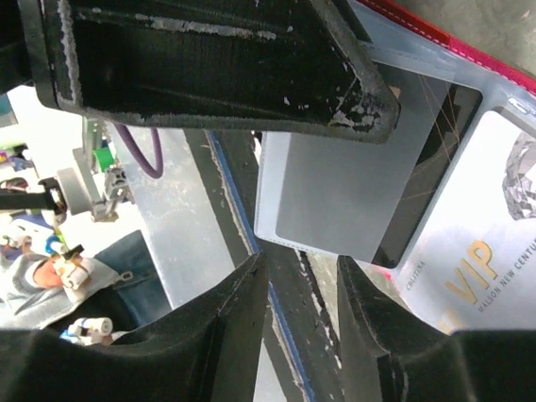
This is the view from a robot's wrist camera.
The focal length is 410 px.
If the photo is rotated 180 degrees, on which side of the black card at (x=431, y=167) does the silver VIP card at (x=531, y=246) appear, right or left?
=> left
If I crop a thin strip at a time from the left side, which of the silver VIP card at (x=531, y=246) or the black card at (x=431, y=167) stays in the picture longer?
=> the silver VIP card
